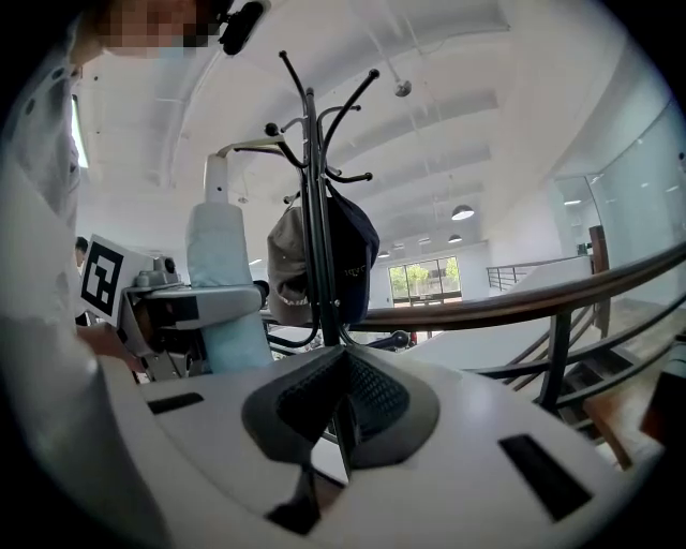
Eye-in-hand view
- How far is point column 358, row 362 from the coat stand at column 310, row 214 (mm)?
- About 272 mm.
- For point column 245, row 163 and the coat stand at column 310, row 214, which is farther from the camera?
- Point column 245, row 163.
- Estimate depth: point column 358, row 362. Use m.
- About 0.088 m.
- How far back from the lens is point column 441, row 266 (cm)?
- About 543.5 cm.
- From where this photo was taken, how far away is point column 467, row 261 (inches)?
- About 192.9 in.
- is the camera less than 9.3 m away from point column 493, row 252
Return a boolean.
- True
